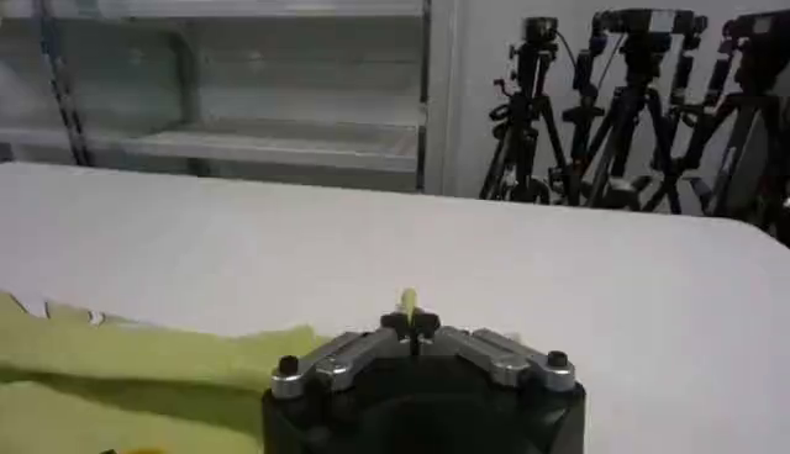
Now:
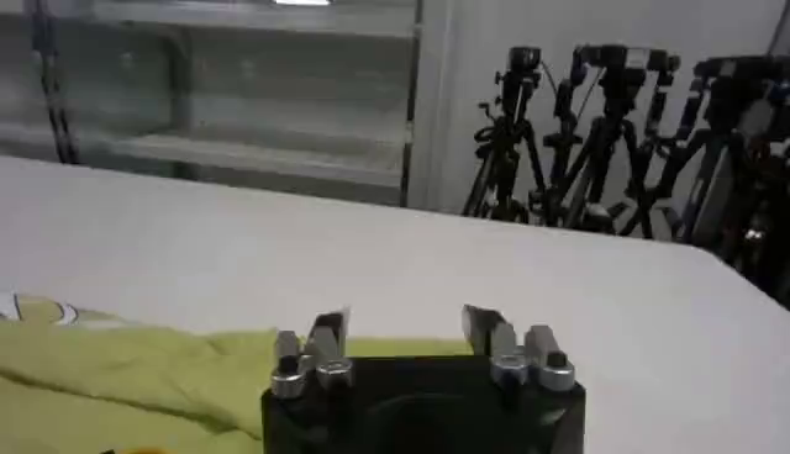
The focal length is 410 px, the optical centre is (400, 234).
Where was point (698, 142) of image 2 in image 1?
[728, 107]
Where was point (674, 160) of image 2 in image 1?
[702, 128]
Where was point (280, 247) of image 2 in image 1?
[300, 241]
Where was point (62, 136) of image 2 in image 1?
[76, 138]
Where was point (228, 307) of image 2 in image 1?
[252, 307]
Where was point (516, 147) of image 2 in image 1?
[534, 124]
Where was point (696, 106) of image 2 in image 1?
[726, 69]
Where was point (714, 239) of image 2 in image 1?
[748, 209]
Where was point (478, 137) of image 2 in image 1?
[494, 116]
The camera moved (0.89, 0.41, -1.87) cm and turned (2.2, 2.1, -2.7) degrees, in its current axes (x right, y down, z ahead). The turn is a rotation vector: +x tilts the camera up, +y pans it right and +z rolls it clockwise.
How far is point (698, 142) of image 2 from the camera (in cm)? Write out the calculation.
Same point in image 1: (728, 107)
Lens distortion: small
Corrected for the turn = (728, 107) rotated by (-2.2, -2.1, 2.7) degrees = (706, 142)
Disparity in x = 706 - 698 = 8 px, too small to triangulate
Estimated depth ~ 109.3 cm
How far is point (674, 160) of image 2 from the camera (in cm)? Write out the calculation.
Same point in image 1: (702, 128)
Lens distortion: small
Corrected for the turn = (702, 128) rotated by (-2.2, -2.1, 2.7) degrees = (681, 161)
Disparity in x = 681 - 674 = 7 px, too small to triangulate
Estimated depth ~ 117.3 cm
